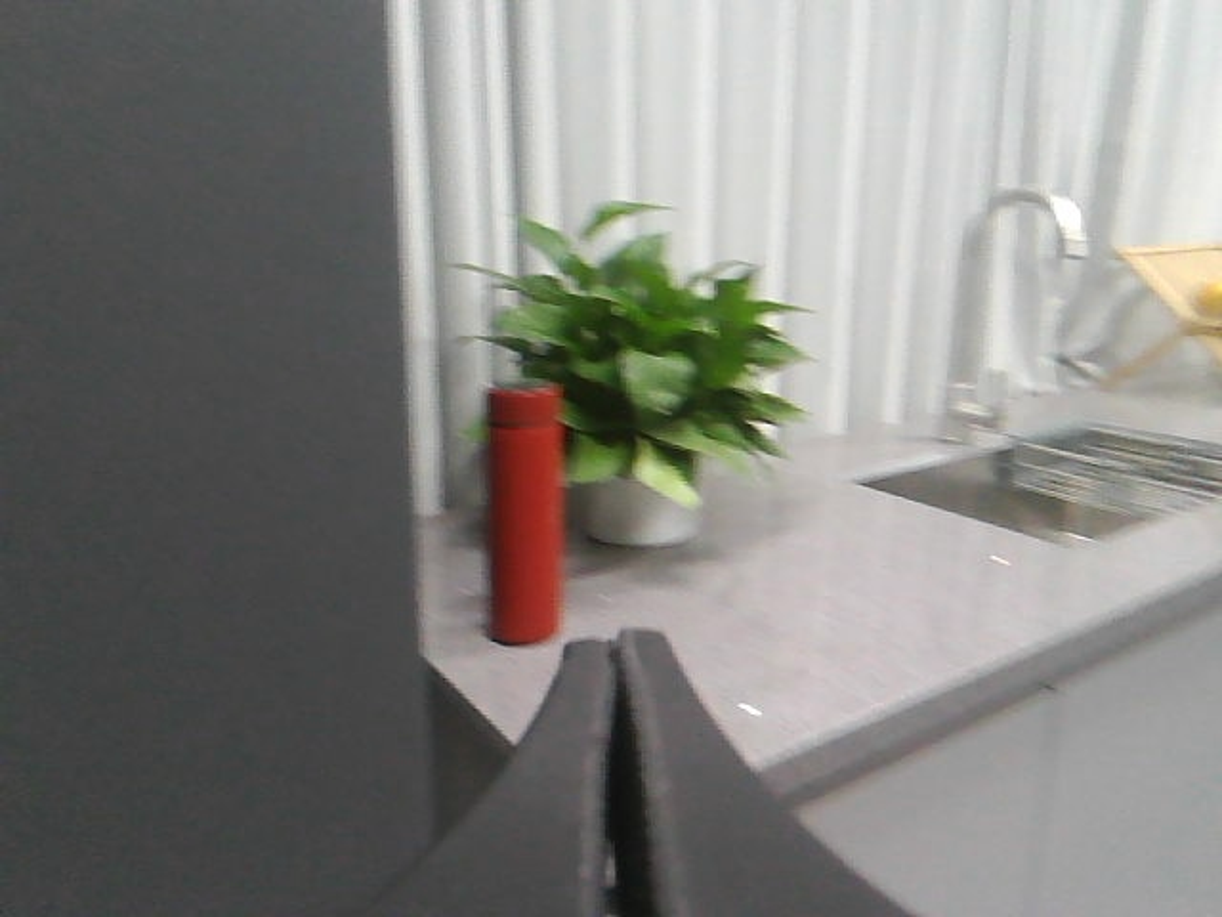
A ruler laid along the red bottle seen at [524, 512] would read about 23 cm.
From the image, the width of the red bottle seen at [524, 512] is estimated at 7 cm.
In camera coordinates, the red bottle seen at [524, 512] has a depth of 78 cm.
